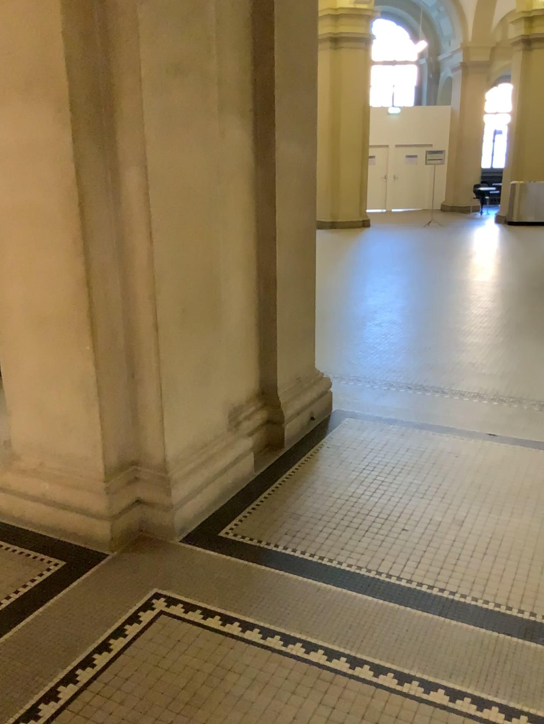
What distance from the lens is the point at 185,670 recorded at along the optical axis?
212 cm

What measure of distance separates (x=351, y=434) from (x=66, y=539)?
175 cm

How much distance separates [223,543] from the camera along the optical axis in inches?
112

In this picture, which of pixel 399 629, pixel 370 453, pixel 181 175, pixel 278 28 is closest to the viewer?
pixel 399 629

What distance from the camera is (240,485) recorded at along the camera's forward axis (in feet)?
10.9

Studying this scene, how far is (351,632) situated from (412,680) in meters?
0.27

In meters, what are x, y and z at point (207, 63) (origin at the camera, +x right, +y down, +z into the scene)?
(-0.27, -1.27, 2.90)

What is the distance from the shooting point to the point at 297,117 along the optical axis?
3.54 metres

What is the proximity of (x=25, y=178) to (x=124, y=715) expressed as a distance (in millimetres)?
1929

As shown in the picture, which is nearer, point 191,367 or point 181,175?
point 181,175

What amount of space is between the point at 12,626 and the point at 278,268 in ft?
7.16

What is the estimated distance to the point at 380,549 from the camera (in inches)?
109

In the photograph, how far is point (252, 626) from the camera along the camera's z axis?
7.60ft

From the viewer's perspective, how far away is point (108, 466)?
2.81 m

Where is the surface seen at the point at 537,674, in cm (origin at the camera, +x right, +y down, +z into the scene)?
(82, 96, 208)

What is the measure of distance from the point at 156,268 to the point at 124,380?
490 mm

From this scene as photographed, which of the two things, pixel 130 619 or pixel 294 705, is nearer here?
pixel 294 705

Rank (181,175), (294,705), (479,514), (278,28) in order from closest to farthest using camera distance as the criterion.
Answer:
(294,705), (181,175), (479,514), (278,28)

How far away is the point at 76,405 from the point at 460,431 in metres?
2.25

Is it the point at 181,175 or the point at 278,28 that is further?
the point at 278,28

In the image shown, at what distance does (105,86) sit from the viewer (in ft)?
8.15

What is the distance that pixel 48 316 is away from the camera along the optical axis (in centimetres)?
277

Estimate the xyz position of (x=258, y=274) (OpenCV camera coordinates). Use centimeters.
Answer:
(-7, -47, 368)
